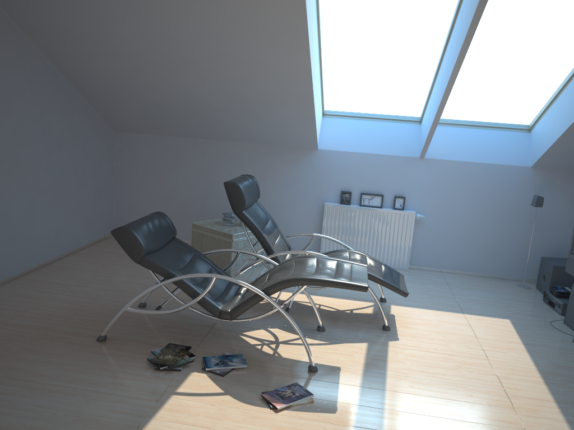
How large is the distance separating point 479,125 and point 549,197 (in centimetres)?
127

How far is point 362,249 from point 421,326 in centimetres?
200

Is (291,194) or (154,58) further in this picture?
(291,194)

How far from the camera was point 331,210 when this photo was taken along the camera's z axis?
21.8 feet

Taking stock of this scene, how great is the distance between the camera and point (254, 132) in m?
6.44

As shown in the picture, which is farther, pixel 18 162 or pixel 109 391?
pixel 18 162

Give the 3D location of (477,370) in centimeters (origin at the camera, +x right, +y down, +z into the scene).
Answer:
(153, 125, 399)

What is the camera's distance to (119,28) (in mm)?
4703

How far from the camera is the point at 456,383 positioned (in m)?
3.76

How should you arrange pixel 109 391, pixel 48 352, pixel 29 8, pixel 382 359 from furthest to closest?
pixel 29 8 > pixel 382 359 > pixel 48 352 > pixel 109 391

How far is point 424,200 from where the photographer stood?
657 cm

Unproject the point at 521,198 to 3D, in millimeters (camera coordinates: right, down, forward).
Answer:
(3005, -212, 6384)

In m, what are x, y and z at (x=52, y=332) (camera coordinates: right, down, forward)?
(-1.92, 0.97, 4.09)

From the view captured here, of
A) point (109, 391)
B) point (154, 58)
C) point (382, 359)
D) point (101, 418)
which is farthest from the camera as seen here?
point (154, 58)

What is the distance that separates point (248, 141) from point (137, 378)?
393 centimetres

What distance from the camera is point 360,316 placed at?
4924mm

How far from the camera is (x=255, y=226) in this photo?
186 inches

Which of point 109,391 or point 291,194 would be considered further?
point 291,194

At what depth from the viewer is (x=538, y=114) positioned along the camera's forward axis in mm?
6151

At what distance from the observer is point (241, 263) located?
5959mm

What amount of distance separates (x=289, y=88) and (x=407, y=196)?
231 centimetres

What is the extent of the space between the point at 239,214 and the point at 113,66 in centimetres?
223

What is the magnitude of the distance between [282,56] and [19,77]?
2.65 metres
